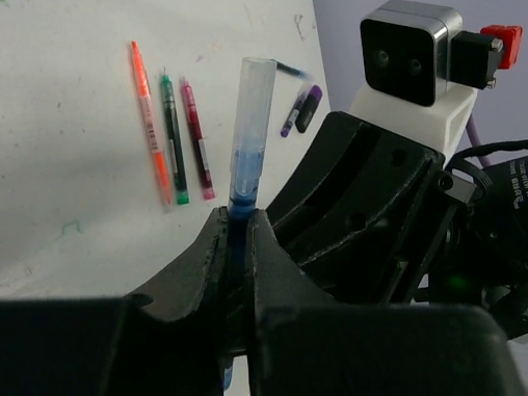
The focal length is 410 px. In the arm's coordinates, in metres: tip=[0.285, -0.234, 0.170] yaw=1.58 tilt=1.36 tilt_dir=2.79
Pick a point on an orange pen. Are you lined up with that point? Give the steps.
Orange pen: at (136, 60)
Going straight down, the gripper lands at: (4, 238)
Offset right in the picture ≈ 0.074 m
Offset up in the picture ≈ 0.149 m
Picture right, in the arm's axes = (cos(yaw), sin(yaw)) = (cos(1.58), sin(1.58)) = (-0.009, 1.000)
Picture up, in the arm's axes = (-sin(yaw), cos(yaw)) = (-1.000, -0.009)
Move = offset right × picture right + offset up × picture up = 0.074 × (-0.009, 1.000) + 0.149 × (-1.000, -0.009) = (-0.150, 0.073) m
Target = tip + move = (0.285, -0.234) + (-0.150, 0.073) = (0.135, -0.161) m
Length of the move = √((-0.150)² + 0.073²) = 0.167 m
Lined up (within 0.02 m)? 0.167 ≥ 0.02, so no
